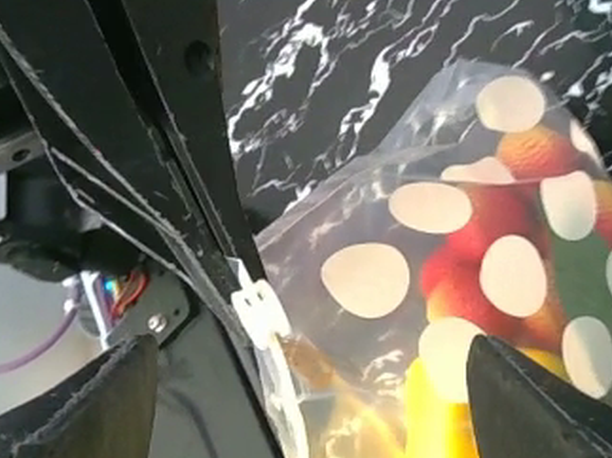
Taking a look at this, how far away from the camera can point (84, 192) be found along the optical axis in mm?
232

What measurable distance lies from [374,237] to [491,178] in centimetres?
5.7

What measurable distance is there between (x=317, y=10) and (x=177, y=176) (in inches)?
16.12

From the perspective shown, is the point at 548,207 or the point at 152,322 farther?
the point at 152,322

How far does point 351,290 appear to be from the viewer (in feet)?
0.788

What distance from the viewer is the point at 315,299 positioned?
0.238m

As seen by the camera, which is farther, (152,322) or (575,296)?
(152,322)

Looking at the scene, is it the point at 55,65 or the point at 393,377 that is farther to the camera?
the point at 393,377

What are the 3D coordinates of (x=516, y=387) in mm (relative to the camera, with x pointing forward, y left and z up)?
(114, -33, -25)

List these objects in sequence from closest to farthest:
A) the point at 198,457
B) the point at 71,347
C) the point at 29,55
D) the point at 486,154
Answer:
the point at 29,55, the point at 486,154, the point at 198,457, the point at 71,347

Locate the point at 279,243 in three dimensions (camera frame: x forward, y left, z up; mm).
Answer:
(255, 9, -5)

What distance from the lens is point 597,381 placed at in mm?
262

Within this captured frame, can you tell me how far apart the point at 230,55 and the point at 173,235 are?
449 millimetres

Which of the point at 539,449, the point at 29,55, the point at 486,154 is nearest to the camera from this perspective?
the point at 539,449

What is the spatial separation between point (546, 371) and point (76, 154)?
14.7 centimetres

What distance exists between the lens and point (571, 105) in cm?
42.4

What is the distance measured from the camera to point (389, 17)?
52.1 cm

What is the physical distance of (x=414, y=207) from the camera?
0.258 metres

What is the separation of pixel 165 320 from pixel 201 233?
16.91 inches

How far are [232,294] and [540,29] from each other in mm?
322

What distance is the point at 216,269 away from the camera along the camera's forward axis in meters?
0.199

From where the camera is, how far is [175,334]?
1.975ft

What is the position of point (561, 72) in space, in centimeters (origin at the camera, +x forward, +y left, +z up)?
(43.1, -14.9, 9.1)
